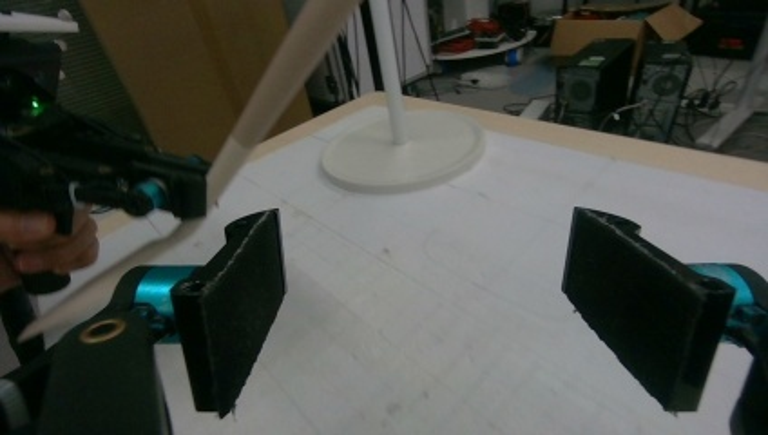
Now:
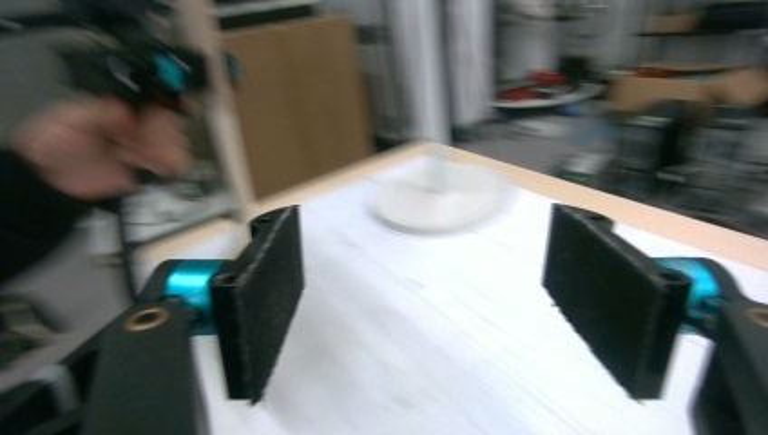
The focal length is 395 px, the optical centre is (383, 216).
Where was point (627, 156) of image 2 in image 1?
[568, 99]
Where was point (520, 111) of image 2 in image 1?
[461, 63]
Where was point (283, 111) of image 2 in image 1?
[206, 75]
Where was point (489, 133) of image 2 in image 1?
[430, 87]
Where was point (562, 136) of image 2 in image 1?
[502, 86]
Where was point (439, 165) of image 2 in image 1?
[396, 115]
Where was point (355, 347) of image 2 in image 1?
[324, 340]
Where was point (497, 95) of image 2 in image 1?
[437, 48]
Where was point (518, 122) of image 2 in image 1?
[458, 74]
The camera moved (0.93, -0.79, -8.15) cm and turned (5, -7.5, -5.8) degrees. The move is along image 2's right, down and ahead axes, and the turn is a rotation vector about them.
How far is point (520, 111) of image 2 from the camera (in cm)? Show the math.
In image 1: (461, 63)
Lens distortion: small
Corrected for the turn = (461, 63) rotated by (-5, 7.5, 5.8) degrees = (527, 108)
Parallax in x = 527 - 520 = 7 px, too small to triangulate
Depth by eye ≈ 303.0 cm
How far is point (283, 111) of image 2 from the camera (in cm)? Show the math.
In image 1: (206, 75)
Lens distortion: small
Corrected for the turn = (206, 75) rotated by (-5, 7.5, 5.8) degrees = (281, 105)
Parallax in y = 105 - 111 = -6 px, too small to triangulate
Depth by eye ≈ 187.0 cm
